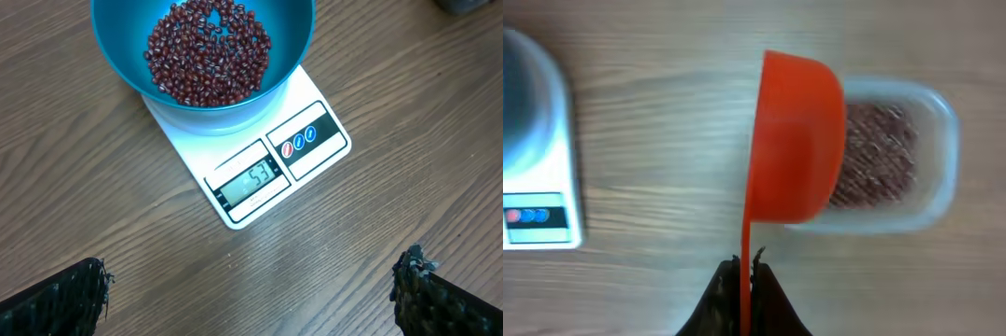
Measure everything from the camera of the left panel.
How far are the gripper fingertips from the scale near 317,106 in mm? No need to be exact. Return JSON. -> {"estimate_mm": 240}
